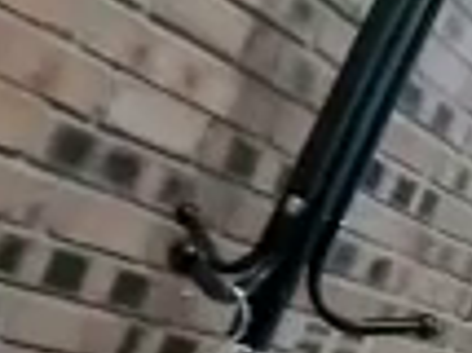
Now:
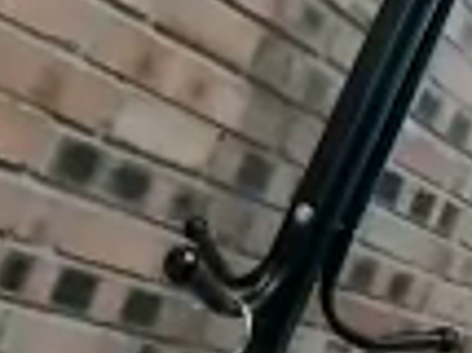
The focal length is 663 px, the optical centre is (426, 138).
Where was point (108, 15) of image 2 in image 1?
[104, 4]
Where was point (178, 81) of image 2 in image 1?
[171, 70]
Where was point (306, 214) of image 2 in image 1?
[298, 204]
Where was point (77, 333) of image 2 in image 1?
[68, 313]
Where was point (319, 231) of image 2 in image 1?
[310, 221]
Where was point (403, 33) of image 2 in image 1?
[395, 29]
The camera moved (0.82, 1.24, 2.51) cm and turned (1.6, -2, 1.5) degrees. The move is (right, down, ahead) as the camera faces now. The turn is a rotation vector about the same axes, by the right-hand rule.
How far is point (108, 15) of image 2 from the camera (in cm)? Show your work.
Same point in image 1: (104, 4)
Lens distortion: too large to triangulate
Depth by eye ≈ 60.0 cm
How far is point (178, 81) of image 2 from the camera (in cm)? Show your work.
Same point in image 1: (171, 70)
Lens distortion: too large to triangulate
Depth by eye ≈ 66.3 cm
